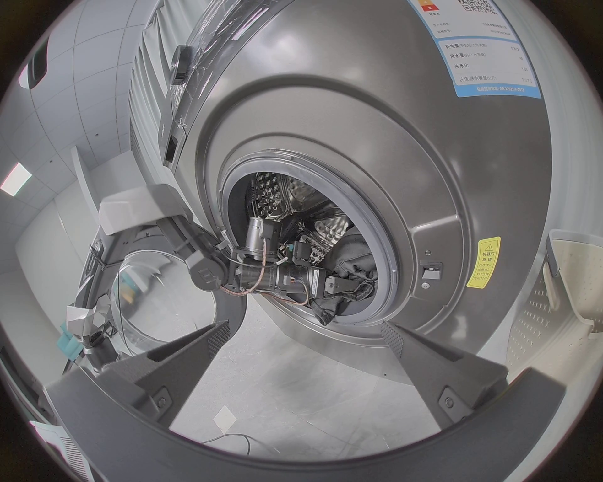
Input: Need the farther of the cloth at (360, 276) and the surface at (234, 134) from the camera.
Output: the cloth at (360, 276)
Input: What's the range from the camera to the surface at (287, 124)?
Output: ~127 mm
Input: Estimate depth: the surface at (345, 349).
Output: ~359 mm
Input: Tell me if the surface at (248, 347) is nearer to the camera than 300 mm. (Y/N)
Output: N
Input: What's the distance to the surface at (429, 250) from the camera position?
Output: ~120 mm
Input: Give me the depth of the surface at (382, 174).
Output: ~112 mm
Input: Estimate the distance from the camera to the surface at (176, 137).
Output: ~222 mm
